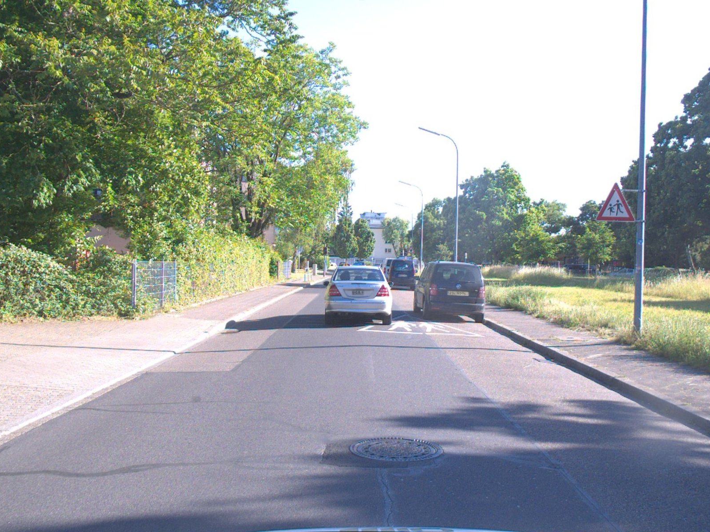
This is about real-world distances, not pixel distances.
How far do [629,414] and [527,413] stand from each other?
1.25m

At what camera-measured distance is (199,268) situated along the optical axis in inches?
946

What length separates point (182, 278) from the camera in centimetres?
2195

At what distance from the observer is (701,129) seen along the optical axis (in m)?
48.4

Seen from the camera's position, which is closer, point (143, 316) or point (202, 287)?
point (143, 316)

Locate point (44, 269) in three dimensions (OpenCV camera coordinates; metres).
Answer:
(-6.86, 0.08, 15.86)

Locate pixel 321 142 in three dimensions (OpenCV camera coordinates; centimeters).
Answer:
(-189, -659, 3990)

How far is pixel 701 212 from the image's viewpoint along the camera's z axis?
4983cm

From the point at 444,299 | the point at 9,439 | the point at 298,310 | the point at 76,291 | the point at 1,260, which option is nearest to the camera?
the point at 9,439

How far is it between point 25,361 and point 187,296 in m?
11.7

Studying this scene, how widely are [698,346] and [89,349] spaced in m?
10.5

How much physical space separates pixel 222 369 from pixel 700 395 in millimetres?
6575

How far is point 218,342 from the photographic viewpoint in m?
14.8

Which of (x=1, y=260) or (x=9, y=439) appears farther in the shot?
(x=1, y=260)

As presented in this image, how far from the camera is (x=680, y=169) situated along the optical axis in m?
48.2

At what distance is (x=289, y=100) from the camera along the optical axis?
56.1ft

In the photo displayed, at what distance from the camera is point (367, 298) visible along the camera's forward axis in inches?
662

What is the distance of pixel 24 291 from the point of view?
15664 mm

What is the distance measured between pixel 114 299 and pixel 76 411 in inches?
385

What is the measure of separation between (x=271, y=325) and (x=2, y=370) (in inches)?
344

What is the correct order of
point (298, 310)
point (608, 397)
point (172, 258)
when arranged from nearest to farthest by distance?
point (608, 397)
point (172, 258)
point (298, 310)

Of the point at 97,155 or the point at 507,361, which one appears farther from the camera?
the point at 97,155

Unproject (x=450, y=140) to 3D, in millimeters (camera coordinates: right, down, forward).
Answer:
(5519, -6921, 41478)
